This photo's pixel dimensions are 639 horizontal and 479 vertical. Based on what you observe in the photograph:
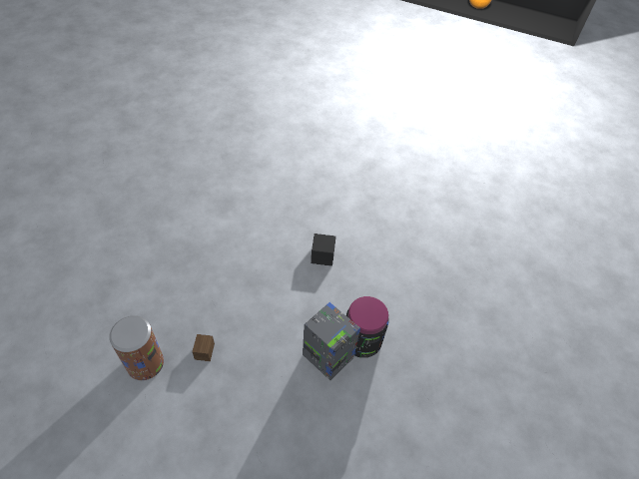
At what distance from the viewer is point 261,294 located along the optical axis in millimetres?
1044

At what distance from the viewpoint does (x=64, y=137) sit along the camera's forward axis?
1300 mm

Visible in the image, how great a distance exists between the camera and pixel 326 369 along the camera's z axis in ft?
3.015

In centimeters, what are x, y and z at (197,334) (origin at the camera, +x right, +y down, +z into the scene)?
(-22.3, 17.4, 94.7)

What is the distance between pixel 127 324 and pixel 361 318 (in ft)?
1.290

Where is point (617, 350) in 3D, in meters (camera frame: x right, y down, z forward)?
(0.579, 0.216, 1.006)

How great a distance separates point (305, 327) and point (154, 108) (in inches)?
32.49

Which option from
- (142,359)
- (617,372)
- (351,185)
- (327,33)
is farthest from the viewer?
(327,33)

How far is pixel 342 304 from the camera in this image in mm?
1039

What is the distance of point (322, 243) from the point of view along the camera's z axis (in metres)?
1.073

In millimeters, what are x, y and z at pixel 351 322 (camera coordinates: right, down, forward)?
(55, 142, 881)

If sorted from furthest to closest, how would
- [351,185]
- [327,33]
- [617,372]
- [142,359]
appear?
[327,33] → [351,185] → [617,372] → [142,359]

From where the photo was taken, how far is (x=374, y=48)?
1.618 m

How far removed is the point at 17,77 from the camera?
143.9cm

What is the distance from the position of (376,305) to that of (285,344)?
7.68 inches

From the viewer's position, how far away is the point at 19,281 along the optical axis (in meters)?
1.035

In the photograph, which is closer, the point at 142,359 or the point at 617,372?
the point at 142,359

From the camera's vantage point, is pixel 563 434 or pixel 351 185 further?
pixel 351 185

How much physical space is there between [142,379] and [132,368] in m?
0.046

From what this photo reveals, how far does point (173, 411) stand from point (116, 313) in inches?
9.26

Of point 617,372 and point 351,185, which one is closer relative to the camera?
point 617,372

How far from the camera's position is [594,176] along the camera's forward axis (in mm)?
1309

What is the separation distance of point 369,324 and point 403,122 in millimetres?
703
